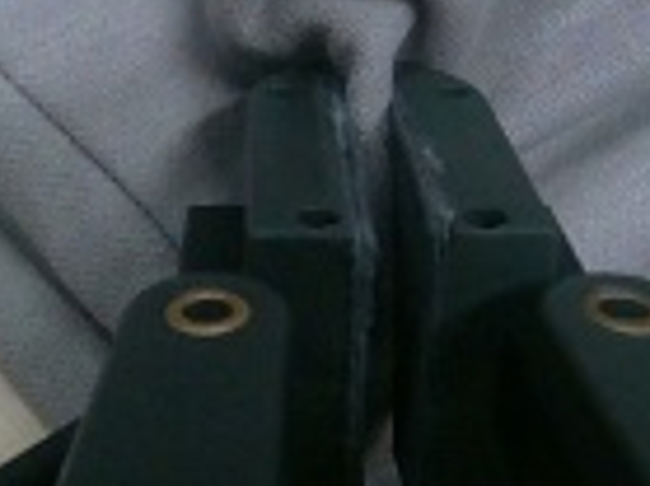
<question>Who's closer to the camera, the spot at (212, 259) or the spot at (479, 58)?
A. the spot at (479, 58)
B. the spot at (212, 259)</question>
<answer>B. the spot at (212, 259)</answer>
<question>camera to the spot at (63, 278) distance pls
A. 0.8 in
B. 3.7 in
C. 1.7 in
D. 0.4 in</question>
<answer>B. 3.7 in</answer>
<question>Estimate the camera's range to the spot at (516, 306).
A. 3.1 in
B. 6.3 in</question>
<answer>A. 3.1 in</answer>
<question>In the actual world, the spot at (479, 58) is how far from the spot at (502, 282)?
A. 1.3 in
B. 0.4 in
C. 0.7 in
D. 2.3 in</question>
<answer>A. 1.3 in</answer>
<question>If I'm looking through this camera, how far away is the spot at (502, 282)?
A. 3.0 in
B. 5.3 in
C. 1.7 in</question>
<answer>A. 3.0 in</answer>
